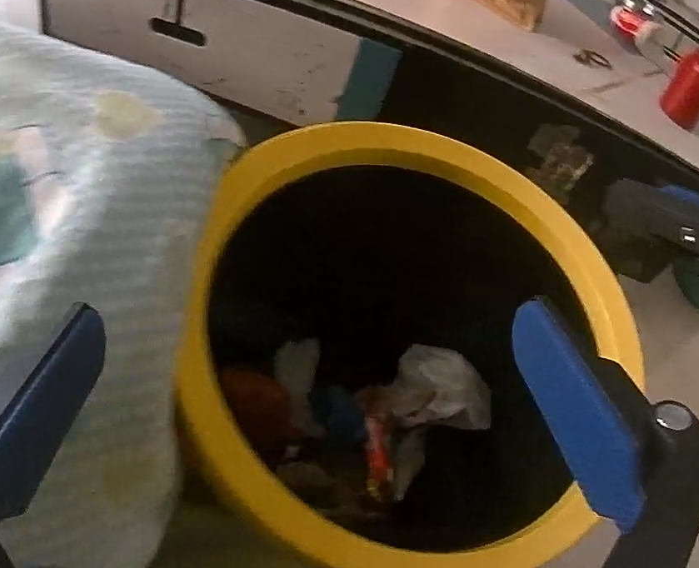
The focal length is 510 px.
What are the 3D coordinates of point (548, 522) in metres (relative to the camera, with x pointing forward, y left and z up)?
(0.213, -0.094, -0.117)

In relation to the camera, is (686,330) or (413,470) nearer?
(413,470)

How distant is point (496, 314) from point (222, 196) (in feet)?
0.71

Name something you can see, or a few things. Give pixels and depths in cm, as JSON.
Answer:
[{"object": "white plastic bag", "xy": [437, 388], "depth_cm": 35.4}]

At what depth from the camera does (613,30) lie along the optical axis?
924 mm

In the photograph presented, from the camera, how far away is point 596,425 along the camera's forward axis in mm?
81

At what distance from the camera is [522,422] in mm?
341

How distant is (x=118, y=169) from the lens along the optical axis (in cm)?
16.7

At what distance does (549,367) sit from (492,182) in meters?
0.25

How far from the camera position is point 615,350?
0.28 m

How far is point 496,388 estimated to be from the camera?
0.38 meters

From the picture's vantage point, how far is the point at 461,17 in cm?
67.5

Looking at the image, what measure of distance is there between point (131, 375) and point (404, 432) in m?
0.30

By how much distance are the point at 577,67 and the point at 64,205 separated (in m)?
0.79

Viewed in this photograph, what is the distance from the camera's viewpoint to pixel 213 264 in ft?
0.79

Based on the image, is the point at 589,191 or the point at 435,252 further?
the point at 589,191

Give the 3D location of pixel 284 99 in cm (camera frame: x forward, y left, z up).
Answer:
(78.2, 10.3, 29.5)

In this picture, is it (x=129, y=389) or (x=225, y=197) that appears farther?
(x=225, y=197)
